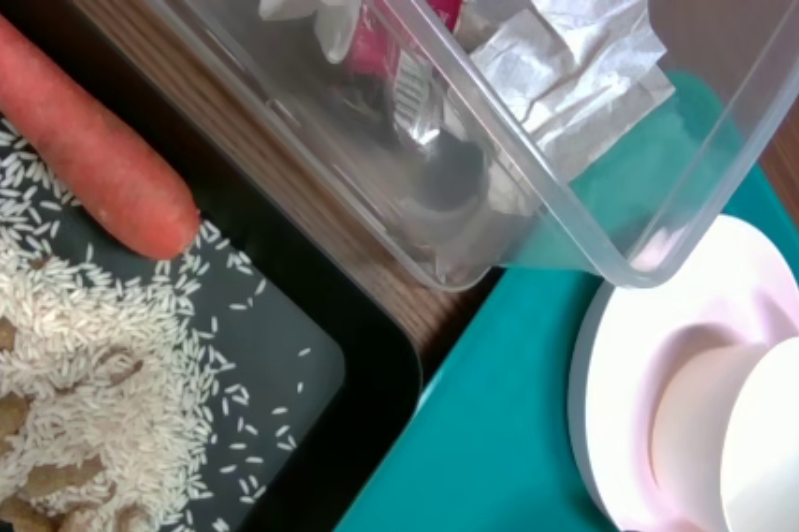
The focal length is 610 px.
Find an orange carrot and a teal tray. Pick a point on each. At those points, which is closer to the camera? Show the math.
Orange carrot: pixel (131, 190), depth ≈ 18.9 cm
Teal tray: pixel (472, 514), depth ≈ 28.7 cm
Comparison: 18.9 < 28.7
Closer: orange carrot
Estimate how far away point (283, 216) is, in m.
0.193
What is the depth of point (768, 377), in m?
0.308
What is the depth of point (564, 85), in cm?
23.2
